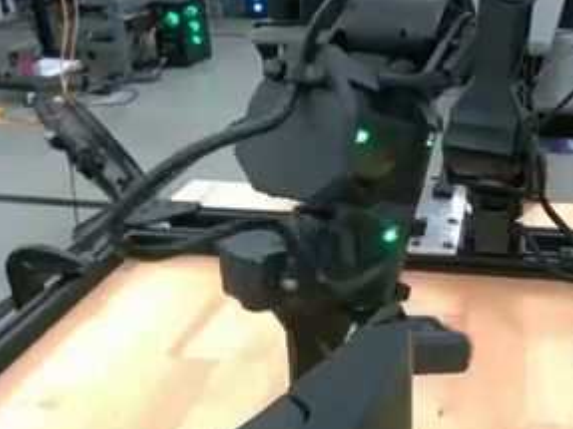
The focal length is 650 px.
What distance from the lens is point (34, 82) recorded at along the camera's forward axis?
13.213 ft

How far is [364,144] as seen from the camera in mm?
313

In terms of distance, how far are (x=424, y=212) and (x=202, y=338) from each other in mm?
267

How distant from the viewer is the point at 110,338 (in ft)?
1.885

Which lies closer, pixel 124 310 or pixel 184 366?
pixel 184 366

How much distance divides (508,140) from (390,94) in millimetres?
241

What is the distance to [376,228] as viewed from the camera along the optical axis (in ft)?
1.179

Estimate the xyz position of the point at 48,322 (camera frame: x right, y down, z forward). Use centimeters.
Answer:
(-19.3, 9.1, 59.7)

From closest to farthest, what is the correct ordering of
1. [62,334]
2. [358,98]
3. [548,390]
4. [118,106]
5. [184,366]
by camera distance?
[358,98] → [548,390] → [184,366] → [62,334] → [118,106]

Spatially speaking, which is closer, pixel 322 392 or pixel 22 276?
pixel 322 392

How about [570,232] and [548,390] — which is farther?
[570,232]

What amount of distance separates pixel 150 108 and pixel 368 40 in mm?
3868

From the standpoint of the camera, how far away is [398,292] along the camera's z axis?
393mm

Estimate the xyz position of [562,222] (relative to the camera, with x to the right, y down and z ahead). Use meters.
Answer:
(0.262, 0.008, 0.581)

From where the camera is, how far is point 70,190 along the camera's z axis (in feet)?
10.212

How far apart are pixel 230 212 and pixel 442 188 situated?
0.236 metres

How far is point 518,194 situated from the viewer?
0.578 m

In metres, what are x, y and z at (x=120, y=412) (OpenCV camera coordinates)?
(-0.113, 0.140, 0.492)

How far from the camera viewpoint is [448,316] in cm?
54.5

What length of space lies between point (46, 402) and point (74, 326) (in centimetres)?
9.4

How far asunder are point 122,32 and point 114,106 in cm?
67.0

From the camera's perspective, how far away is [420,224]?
2.149 feet

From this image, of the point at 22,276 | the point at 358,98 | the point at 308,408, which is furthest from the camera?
the point at 22,276
